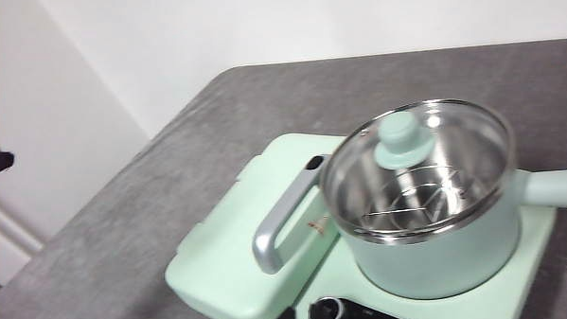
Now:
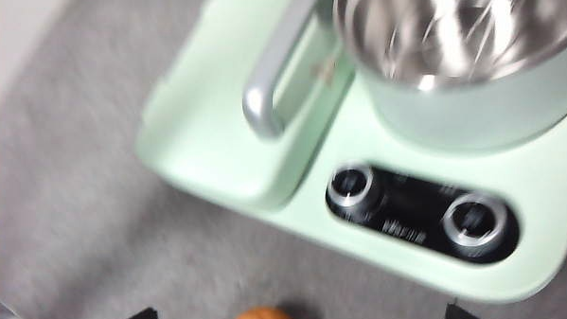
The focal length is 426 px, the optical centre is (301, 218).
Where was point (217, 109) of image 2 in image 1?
[234, 246]
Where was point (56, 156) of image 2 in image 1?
[98, 274]
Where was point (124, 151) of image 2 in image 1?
[156, 275]
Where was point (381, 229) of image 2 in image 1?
out of view
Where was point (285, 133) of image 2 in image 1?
[281, 268]
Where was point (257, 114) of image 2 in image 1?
[263, 251]
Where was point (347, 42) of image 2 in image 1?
[328, 207]
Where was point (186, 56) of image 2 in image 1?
[219, 206]
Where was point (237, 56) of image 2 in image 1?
[256, 209]
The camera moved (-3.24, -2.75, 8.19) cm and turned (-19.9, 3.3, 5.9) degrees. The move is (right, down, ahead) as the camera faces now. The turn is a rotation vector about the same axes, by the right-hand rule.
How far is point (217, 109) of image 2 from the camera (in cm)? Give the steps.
In image 1: (234, 246)
Lens distortion: small
Corrected for the turn = (234, 246) rotated by (19.9, -3.3, -5.9) degrees = (201, 103)
Disparity in x = 201 - 217 = -16 px
Pixels from centre = 201 - 301 = -100 px
Depth = (focal length * move right - pixels from centre * move ahead) / disparity = (426 * (-3.24) - (-100) * 8.19) / (-16) = (-1380.24 - (-819)) / (-16) = -561.24 / (-16) = 35.1 cm
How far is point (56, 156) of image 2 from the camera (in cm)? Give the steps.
In image 1: (98, 274)
Lens distortion: small
Corrected for the turn = (98, 274) rotated by (19.9, -3.3, -5.9) degrees = (65, 147)
Disparity in x = 65 - 56 = 9 px, too small to triangulate
Depth: about 57.7 cm
